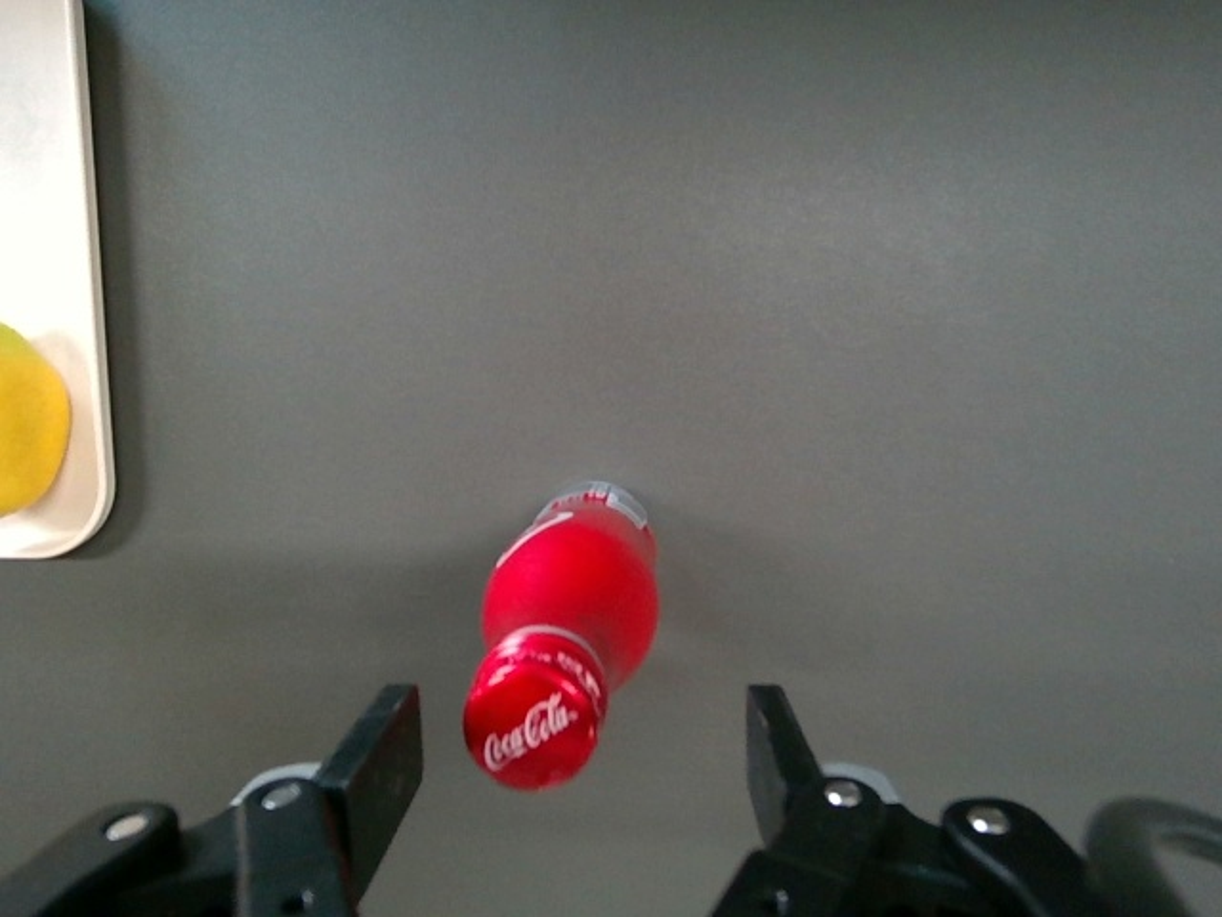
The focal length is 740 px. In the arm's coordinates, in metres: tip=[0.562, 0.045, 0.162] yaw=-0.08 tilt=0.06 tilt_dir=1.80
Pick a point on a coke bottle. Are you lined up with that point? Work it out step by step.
Coke bottle: at (568, 619)
Where the gripper would land: (573, 712)
Offset right in the image ≈ -0.001 m
Offset up in the image ≈ 0.018 m
Image right, in the arm's axes = (cos(yaw), sin(yaw)) = (cos(-0.08), sin(-0.08)) = (0.997, -0.080)
Image up, in the arm's axes = (-sin(yaw), cos(yaw)) = (0.080, 0.997)
Move = offset right * image right + offset up * image up = -0.001 * (0.997, -0.080) + 0.018 * (0.080, 0.997) = (0.000, 0.018) m
Target = tip + move = (0.562, 0.045) + (0.000, 0.018) = (0.562, 0.063) m
Distance to move = sqrt(0.000^2 + 0.018^2) = 0.018 m
Lined up (within 0.02 m)? 0.018 < 0.02, so yes
